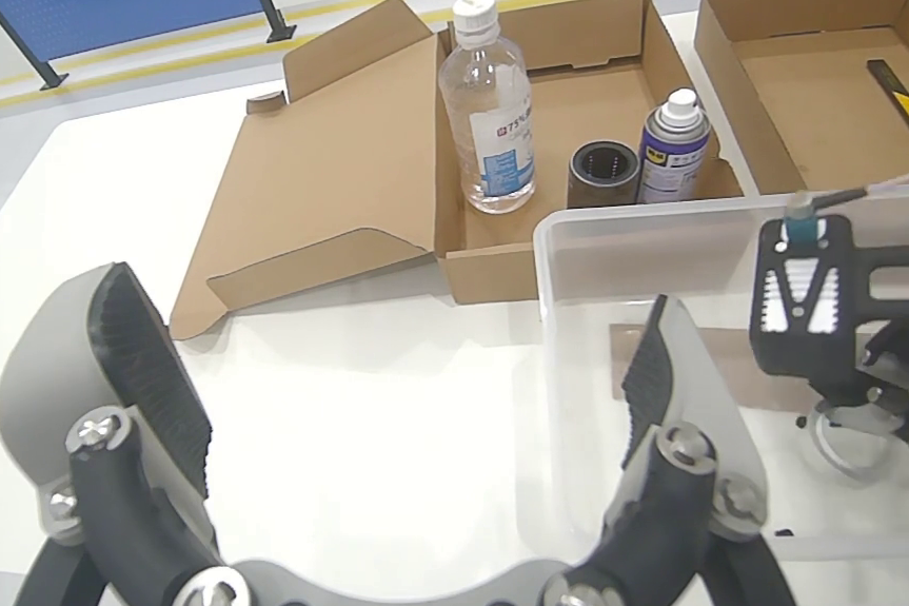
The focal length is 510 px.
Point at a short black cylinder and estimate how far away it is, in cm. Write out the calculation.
Pixel: (606, 169)
Endpoints: (569, 174), (638, 174)
Size in pixels = 638 − 569 = 69 px
True size ≈ 4.9 cm
Distance from the camera = focal length × true size / size in pixels = 510 × 4.9 / 69 = 36.2 cm
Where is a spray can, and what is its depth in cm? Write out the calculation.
Pixel: (676, 131)
Endpoints: (641, 141), (704, 151)
Size in pixels = √((704 − 641)² + (151 − 141)²) = 64 px
True size ≈ 4.3 cm
Distance from the camera = focal length × true size / size in pixels = 510 × 4.3 / 64 = 34.3 cm
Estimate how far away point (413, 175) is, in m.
0.427
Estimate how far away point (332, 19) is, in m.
2.515
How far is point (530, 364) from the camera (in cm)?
37.3
